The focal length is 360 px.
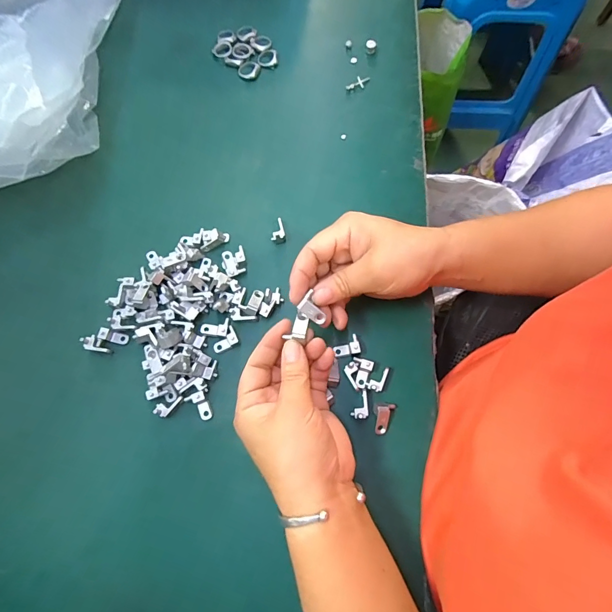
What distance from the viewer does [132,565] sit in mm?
278

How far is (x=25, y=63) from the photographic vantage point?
1.119 feet

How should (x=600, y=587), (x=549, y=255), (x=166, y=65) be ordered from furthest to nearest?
(x=166, y=65), (x=549, y=255), (x=600, y=587)

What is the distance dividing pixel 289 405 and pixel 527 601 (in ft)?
0.469

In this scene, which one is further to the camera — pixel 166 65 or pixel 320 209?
pixel 166 65

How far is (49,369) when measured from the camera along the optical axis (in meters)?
0.319

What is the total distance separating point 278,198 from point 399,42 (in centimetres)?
24.0

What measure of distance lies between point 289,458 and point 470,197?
1.352ft

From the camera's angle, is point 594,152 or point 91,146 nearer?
point 91,146

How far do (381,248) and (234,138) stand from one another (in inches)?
8.78

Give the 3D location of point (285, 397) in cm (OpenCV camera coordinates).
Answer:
(-1.3, 5.9, 23.4)

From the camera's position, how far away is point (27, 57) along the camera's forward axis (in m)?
0.347

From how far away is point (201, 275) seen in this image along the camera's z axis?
331 millimetres

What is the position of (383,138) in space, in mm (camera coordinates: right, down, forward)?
(81, -174, 378)

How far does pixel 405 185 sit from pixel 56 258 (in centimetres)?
34.8

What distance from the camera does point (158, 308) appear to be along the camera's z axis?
12.80 inches

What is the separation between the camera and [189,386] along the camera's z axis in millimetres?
303

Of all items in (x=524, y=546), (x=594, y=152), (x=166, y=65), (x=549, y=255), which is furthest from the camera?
(x=594, y=152)

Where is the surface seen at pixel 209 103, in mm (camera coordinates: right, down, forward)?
(-105, -220, 394)

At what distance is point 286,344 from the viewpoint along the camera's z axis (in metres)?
0.262

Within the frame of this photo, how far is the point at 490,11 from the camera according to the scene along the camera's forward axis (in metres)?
0.805

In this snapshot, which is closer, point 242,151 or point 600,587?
point 600,587

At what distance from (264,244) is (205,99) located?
187mm
